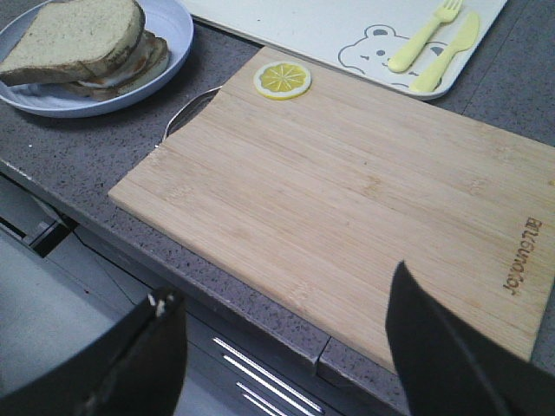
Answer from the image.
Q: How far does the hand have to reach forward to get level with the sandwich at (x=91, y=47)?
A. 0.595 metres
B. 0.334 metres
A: B. 0.334 metres
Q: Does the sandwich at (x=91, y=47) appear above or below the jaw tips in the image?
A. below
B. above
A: B. above
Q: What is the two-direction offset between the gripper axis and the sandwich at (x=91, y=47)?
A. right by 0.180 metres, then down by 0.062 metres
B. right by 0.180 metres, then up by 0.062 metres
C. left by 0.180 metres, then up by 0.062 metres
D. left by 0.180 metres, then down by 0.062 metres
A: C. left by 0.180 metres, then up by 0.062 metres
